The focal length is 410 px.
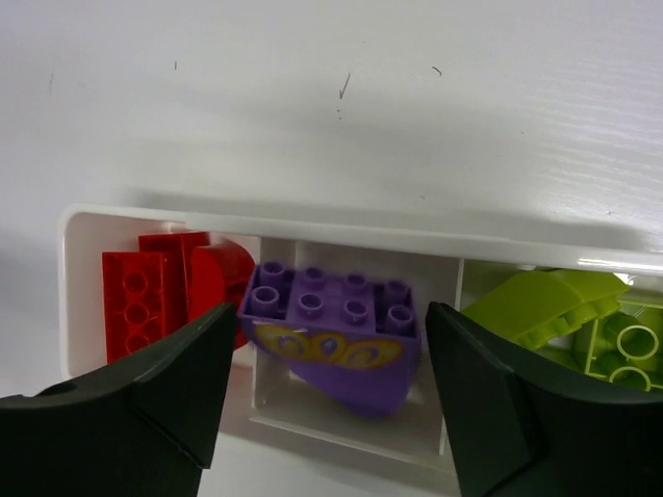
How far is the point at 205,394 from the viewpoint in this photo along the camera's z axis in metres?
0.12

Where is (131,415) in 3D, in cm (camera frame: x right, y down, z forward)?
(-3.6, 3.0, 7.4)

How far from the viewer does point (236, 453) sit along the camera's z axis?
9.62 inches

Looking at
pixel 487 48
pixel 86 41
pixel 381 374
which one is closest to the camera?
pixel 381 374

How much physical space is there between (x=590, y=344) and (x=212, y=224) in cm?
15.4

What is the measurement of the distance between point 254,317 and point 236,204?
4.01 inches

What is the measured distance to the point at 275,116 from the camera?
0.22 meters

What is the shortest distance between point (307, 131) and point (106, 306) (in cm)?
13.7

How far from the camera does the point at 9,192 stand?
0.974 ft

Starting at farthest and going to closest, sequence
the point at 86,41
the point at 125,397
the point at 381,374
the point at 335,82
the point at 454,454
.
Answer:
the point at 86,41
the point at 335,82
the point at 381,374
the point at 454,454
the point at 125,397

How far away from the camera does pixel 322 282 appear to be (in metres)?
0.16

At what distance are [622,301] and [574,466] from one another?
115mm

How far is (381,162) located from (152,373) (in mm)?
148

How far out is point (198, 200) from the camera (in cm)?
24.0

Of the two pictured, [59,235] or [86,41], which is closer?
[59,235]

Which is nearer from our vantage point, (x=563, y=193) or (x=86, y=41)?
(x=563, y=193)

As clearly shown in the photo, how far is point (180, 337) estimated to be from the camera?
0.11 m

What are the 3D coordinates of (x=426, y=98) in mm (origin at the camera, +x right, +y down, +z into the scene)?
(44, -71, 191)

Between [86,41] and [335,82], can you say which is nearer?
[335,82]

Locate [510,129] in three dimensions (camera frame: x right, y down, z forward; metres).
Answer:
(0.079, -0.053, 0.180)

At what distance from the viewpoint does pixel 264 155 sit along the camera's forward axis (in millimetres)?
223

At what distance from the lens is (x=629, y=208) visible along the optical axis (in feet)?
0.55

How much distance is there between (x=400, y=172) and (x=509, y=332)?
91 mm
